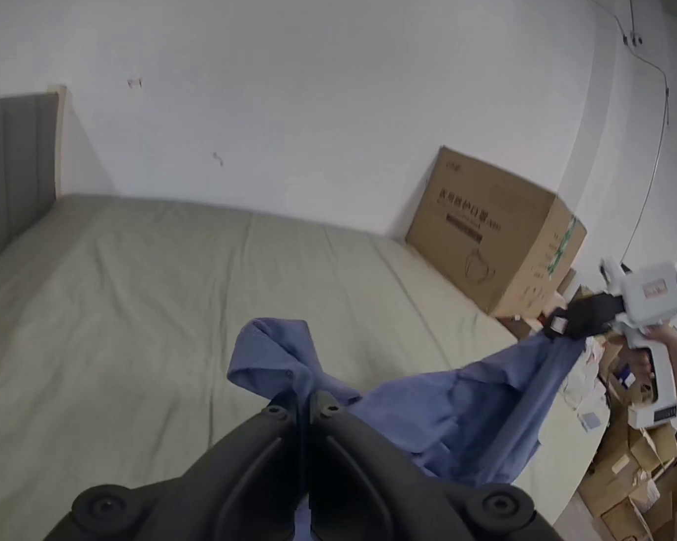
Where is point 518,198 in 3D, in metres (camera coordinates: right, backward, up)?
(0.658, -0.875, 0.261)

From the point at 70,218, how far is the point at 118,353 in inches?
21.91

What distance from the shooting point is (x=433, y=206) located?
1247 mm

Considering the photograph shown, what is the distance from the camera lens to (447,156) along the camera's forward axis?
1.180m

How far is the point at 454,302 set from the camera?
0.919 metres

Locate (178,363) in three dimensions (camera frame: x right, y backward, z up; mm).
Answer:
(-229, -345, -135)

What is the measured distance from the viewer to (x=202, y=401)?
0.313m

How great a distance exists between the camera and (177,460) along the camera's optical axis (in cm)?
23.2

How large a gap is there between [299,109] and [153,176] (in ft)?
1.820

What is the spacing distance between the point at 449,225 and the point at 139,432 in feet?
4.037

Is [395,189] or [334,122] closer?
[334,122]

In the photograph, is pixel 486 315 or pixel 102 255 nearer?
pixel 102 255

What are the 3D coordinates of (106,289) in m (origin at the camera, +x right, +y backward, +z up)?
(-0.423, -0.392, -0.033)

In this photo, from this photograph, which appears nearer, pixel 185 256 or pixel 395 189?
pixel 185 256

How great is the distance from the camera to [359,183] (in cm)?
113.0

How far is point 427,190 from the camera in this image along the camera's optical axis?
1.288 metres

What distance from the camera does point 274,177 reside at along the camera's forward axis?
38.27 inches

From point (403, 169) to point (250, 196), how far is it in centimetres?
66.9

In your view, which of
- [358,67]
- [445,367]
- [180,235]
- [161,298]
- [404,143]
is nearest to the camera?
[161,298]

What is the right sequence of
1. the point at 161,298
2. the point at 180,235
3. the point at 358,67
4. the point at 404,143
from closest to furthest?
the point at 161,298
the point at 180,235
the point at 358,67
the point at 404,143

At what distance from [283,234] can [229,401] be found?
0.638 m

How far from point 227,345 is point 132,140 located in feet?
2.574

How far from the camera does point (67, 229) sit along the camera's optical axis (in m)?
0.482
